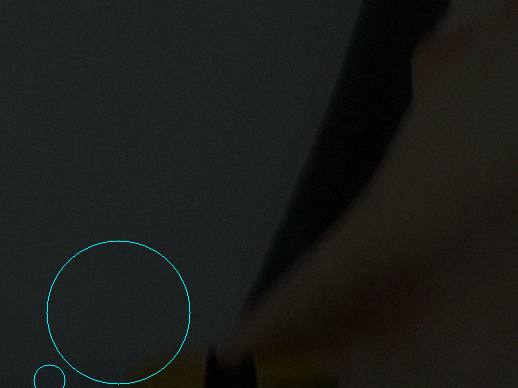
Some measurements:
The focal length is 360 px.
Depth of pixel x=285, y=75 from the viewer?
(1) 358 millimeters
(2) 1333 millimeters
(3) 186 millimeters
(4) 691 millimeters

(4) 691 millimeters

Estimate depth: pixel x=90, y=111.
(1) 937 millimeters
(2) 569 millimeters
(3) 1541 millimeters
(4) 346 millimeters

(2) 569 millimeters

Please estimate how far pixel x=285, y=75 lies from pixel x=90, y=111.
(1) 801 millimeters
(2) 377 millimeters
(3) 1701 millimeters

(2) 377 millimeters

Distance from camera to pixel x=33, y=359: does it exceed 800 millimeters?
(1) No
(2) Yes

(1) No

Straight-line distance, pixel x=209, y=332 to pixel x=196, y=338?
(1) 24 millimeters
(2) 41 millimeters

(1) 24 millimeters

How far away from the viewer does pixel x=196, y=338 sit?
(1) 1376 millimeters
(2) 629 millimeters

(2) 629 millimeters

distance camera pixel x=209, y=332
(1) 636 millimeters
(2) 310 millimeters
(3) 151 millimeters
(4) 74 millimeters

(1) 636 millimeters

